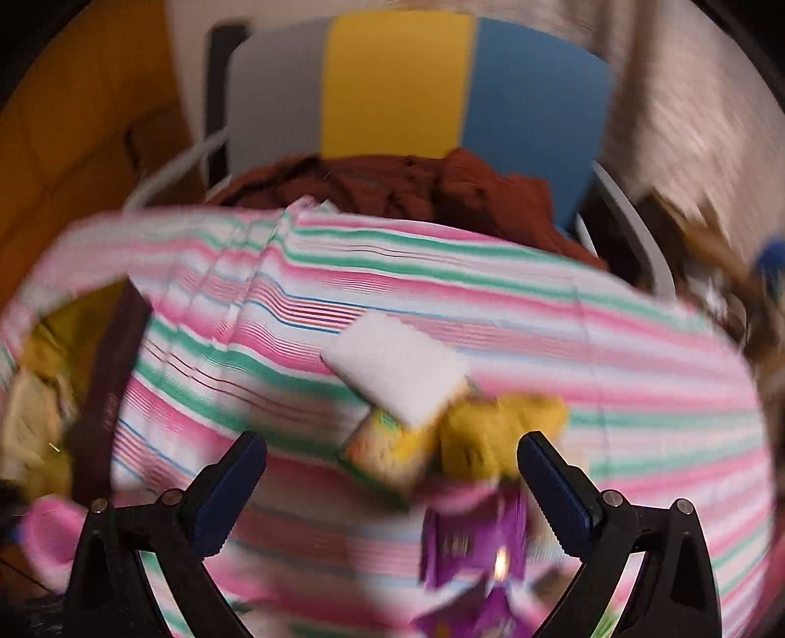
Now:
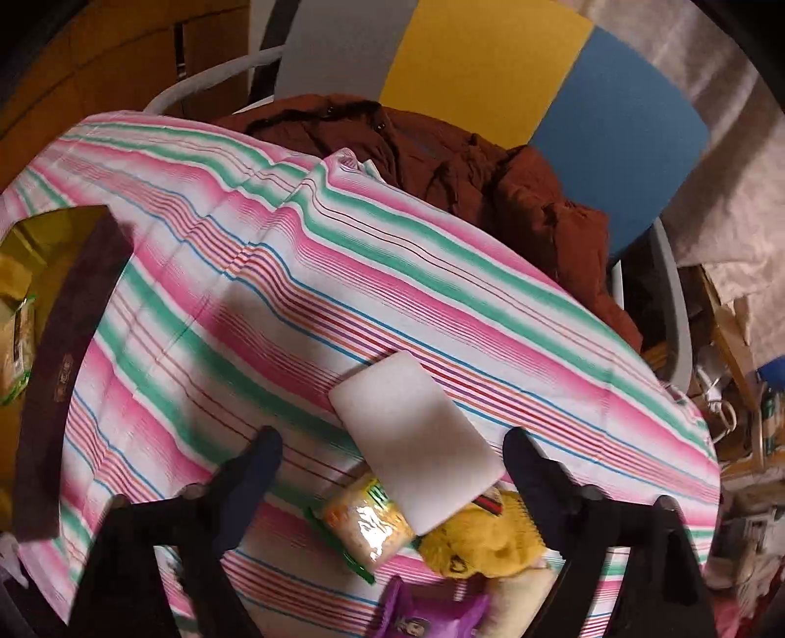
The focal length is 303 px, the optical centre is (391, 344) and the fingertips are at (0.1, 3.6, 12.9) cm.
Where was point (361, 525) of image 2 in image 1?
[381, 452]
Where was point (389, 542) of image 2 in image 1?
[410, 462]
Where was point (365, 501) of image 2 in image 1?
[379, 431]
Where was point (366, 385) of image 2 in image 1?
[355, 343]
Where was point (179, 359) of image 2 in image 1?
[210, 371]
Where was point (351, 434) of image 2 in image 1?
[349, 383]
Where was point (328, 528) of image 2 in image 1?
[354, 465]
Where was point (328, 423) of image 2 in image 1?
[337, 385]
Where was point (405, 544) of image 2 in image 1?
[426, 463]
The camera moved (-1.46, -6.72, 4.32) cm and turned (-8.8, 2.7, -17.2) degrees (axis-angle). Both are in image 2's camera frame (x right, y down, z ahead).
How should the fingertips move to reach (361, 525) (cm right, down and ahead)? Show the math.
Match in image 1: (381, 452)
Lens distortion: too large to triangulate
Depth ≈ 14.6 cm
Right of the camera ≈ -1.6 cm
Down from the camera ≈ 10.1 cm
Offset = (right, down, depth) − fingertips = (-1.6, 10.1, 14.6) − (0.1, 3.6, 12.9) = (-1.7, 6.5, 1.7) cm
Between the fingers? no
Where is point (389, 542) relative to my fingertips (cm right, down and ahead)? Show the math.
Match in image 1: (410, 462)
Lens distortion: too large to triangulate
Depth ≈ 14.6 cm
Right of the camera ≈ -0.1 cm
Down from the camera ≈ 11.3 cm
Offset = (right, down, depth) − fingertips = (-0.1, 11.3, 14.6) − (0.1, 3.6, 12.9) = (-0.2, 7.7, 1.7) cm
Between the fingers? no
